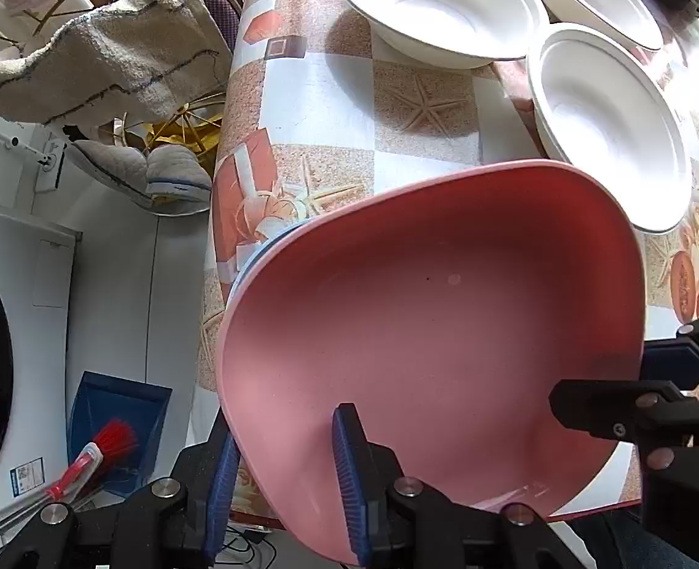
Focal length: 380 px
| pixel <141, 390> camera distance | 73cm |
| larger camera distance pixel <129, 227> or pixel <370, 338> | pixel <129, 227> |
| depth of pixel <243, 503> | 17cm |
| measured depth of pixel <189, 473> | 8cm |
